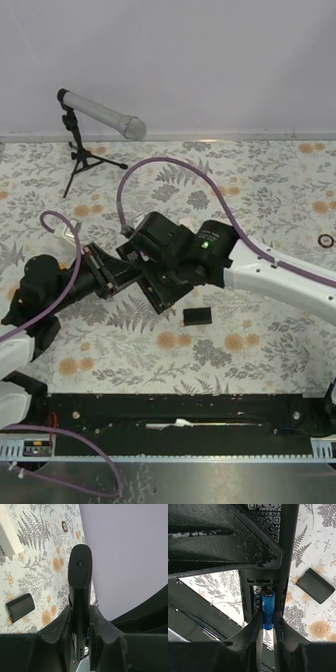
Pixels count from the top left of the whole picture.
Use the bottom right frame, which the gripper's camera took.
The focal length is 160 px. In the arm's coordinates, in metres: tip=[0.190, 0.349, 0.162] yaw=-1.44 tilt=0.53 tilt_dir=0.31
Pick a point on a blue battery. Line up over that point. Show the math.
Blue battery: pixel (269, 609)
Going straight down, the gripper lands at: (268, 613)
Gap right in the picture ≈ 0.003 m
Gap up in the picture ≈ 0.012 m
Picture right, in the arm's axes = (cos(yaw), sin(yaw)) = (cos(-1.44), sin(-1.44)) = (0.130, -0.991)
Picture up, in the arm's axes = (-sin(yaw), cos(yaw)) = (0.991, 0.130)
Move = gap right · picture right + gap up · picture up = 0.003 · (0.130, -0.991) + 0.012 · (0.991, 0.130) = (0.012, -0.001) m
Goal = tip + move = (0.190, 0.349) + (0.012, -0.001) = (0.202, 0.348) m
Distance to move = √(0.012² + (-0.001)²) = 0.012 m
Lined up before moving (within 0.02 m)? 0.012 < 0.02, so yes
